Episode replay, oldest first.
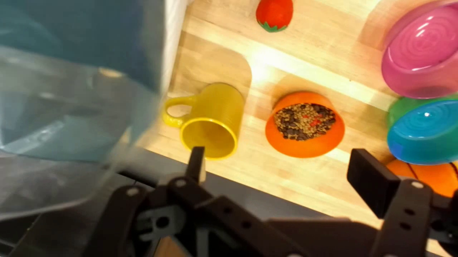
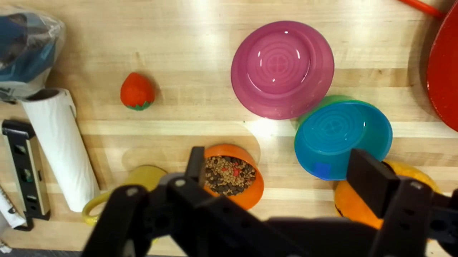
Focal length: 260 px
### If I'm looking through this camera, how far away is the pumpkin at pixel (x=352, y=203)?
approx. 15.1 inches

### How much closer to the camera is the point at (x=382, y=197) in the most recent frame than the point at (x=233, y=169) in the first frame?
18.1 inches

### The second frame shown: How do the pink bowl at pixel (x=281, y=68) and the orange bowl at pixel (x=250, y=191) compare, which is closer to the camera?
the pink bowl

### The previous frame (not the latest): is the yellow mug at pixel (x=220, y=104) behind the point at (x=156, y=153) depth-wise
nope

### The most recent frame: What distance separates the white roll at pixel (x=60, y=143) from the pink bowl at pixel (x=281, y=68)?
approx. 13.3 inches

